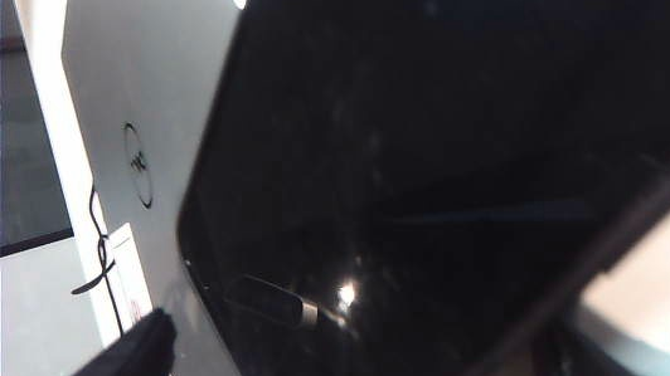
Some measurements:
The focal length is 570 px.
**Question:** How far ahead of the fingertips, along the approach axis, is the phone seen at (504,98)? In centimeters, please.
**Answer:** Along the gripper's pointing direction, the phone seen at (504,98) lies ahead of the fingertips by 1.0 cm.

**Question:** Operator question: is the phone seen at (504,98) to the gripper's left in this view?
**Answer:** no

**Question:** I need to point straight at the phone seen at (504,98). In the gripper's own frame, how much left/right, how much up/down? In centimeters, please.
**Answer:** The alignment correction needed for the phone seen at (504,98) in the gripper frame is 2.2 cm right and 3.9 cm up.

